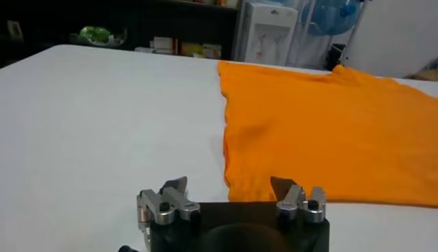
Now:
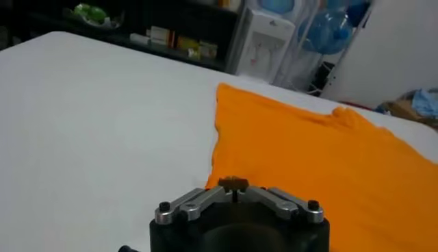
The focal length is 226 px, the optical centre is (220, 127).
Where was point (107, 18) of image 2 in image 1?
[111, 36]
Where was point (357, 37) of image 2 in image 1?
[366, 11]
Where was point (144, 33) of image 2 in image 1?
[148, 45]
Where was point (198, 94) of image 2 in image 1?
[205, 83]
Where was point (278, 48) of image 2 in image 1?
[284, 36]
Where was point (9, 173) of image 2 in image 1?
[9, 178]
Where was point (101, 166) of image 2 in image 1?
[107, 161]
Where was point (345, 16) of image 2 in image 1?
out of view
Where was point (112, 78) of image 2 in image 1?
[115, 78]
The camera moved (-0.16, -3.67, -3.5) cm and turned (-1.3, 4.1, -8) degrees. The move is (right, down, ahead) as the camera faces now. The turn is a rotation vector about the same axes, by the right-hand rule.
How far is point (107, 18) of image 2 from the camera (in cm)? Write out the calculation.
In image 1: (111, 36)
Lens distortion: small
Corrected for the turn = (111, 36) rotated by (1.3, -4.1, 8) degrees = (104, 10)
Parallax in y = 10 − 18 = -8 px, too small to triangulate
Depth ≈ 151.0 cm
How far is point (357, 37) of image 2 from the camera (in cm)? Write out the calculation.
In image 1: (366, 11)
Lens distortion: small
Corrected for the turn = (366, 11) rotated by (1.3, -4.1, 8) degrees = (360, 30)
Parallax in y = 30 − 37 = -7 px, too small to triangulate
Depth ≈ 187.7 cm
